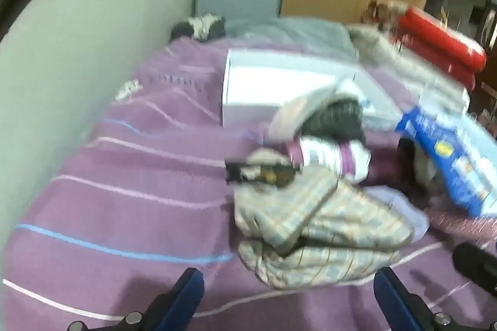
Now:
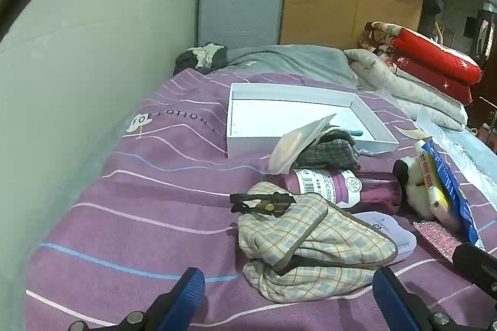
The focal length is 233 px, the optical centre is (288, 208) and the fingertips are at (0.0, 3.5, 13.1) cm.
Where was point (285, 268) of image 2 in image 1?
[290, 250]
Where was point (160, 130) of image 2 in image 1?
[151, 95]
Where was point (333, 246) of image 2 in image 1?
[345, 226]
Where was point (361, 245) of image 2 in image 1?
[375, 225]
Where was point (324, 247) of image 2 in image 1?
[335, 227]
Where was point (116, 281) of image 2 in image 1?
[98, 264]
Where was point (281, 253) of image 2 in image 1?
[286, 233]
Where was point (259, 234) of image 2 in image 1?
[260, 210]
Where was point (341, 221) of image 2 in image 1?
[352, 198]
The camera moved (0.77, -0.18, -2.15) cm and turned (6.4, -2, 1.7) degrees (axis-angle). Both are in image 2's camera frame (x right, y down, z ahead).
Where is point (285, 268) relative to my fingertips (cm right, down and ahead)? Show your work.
Same point in image 1: (290, 250)
Lens distortion: small
With the camera's turn undone = (290, 250) rotated by (-6.4, 2, -1.7) degrees = (300, 277)
Shift in x = 300 - 285 = 15 px
Pixels from centre = 300 - 288 = 12 px
Depth = (focal length * move right - pixels from centre * move ahead) / shift = (233 * 0.77 - 12 * (-2.15)) / 15 = (179.41 - (-25.8)) / 15 = 205.21 / 15 = 13.7 cm
Right of the camera ~ -0.2 cm
Down from the camera ~ 3.7 cm
From the fingertips = (right, down, depth) - fingertips = (-0.2, 3.7, 13.7) - (0.0, 3.5, 13.1) = (-0.2, 0.2, 0.6) cm
If I closed now, would that point be between the fingertips? maybe
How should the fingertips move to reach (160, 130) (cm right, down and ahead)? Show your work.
Same point in image 1: (151, 95)
Lens distortion: too large to triangulate
Estimated depth ~ 26.7 cm
Right of the camera ~ -17.3 cm
Down from the camera ~ -10.6 cm
From the fingertips = (right, down, depth) - fingertips = (-17.3, -10.6, 26.7) - (0.0, 3.5, 13.1) = (-17.3, -14.1, 13.6) cm
If I closed now, would that point be between the fingertips? no
